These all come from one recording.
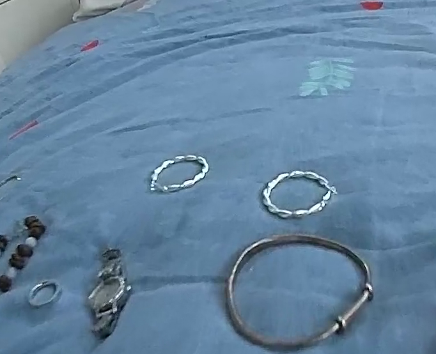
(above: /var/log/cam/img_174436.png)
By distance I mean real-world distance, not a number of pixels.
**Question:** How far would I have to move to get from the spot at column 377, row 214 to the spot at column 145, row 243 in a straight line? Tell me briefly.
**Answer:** About 5.2 inches.

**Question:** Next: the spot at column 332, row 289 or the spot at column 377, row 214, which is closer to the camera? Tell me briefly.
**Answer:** The spot at column 332, row 289, I think.

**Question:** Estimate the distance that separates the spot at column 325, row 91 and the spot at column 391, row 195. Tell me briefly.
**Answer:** It comes to 6.0 inches.

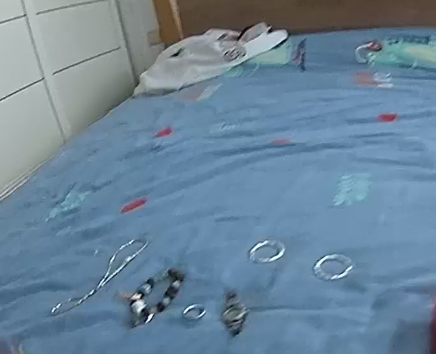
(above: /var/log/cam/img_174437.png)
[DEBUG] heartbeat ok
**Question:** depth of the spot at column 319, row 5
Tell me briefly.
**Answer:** Its depth is about 64.2 inches.

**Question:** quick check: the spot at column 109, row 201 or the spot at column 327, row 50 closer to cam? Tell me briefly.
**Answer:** The spot at column 109, row 201 sits closer.

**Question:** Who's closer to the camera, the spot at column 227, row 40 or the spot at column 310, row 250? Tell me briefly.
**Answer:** The spot at column 310, row 250 is closest.

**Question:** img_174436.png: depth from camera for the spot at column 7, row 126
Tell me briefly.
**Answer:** Its depth is about 19.4 inches.

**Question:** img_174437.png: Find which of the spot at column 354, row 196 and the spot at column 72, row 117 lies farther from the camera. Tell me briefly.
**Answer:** The spot at column 72, row 117 is further.

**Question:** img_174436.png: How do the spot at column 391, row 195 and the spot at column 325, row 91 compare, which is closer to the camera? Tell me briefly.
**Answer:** That would be the spot at column 391, row 195.

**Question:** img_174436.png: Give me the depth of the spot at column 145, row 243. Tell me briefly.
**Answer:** Its depth is about 8.8 inches.

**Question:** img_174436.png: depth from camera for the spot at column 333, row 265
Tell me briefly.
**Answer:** Estimated at 7.0 inches.

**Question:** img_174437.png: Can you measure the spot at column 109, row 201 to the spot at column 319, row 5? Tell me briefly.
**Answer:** Looks like 54.8 inches.

